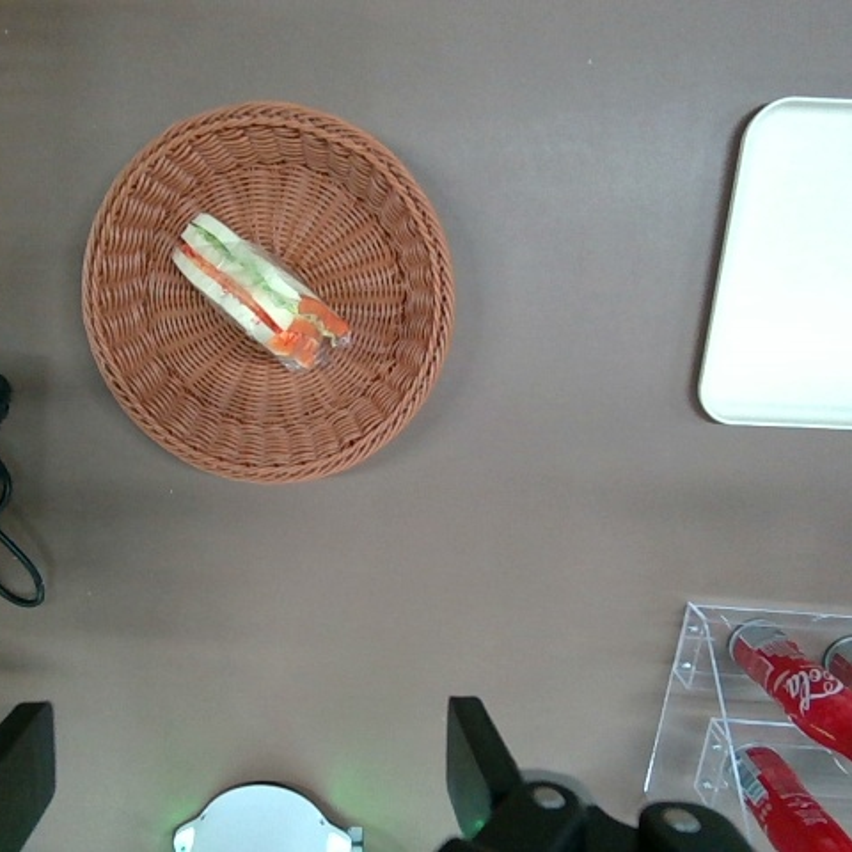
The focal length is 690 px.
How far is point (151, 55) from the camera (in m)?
0.551
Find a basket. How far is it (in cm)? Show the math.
Location: (304, 185)
Edge pixels: (268, 103), (268, 481)
Apparent size = 481 - 103 = 378 px
Real size ≈ 29.3 cm
Depth = focal length · real size / apparent size = 690 · 29.3 / 378 = 53.5 cm
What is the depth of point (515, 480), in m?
0.624
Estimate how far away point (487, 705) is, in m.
0.675
